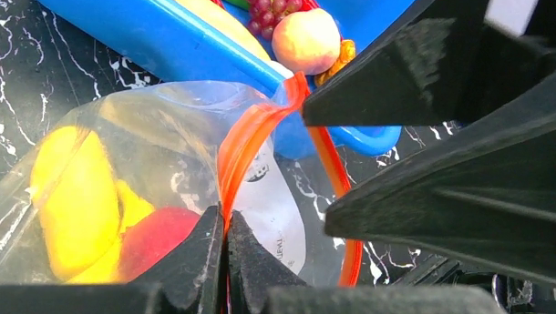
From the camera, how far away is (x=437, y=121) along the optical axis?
206 mm

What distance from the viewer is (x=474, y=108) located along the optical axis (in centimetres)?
19.6

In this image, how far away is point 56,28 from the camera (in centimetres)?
36.3

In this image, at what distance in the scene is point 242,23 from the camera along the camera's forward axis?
48.5cm

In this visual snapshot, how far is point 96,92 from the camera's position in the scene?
14.33 inches

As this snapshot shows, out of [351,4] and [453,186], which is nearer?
[453,186]

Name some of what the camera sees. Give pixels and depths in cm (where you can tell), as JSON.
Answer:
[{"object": "apple", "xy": [156, 239]}, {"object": "orange zipper", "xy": [241, 144], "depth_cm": 13.5}, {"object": "banana", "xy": [73, 198], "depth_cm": 26.5}]

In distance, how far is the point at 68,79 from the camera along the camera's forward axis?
354 millimetres

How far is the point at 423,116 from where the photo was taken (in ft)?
0.667

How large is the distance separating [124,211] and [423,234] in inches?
8.40

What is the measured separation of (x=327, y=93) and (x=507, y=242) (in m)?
0.097

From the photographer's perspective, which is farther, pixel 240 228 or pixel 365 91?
pixel 365 91

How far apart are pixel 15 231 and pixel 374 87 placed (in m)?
0.274

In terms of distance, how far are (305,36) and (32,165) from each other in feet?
1.004

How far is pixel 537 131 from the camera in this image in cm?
10.8

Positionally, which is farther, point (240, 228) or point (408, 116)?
point (408, 116)

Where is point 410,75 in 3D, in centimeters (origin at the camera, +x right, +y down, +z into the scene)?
(6.0, -3.8, 19.1)

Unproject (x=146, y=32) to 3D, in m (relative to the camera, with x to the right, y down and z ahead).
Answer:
(-0.112, -0.106, 0.327)
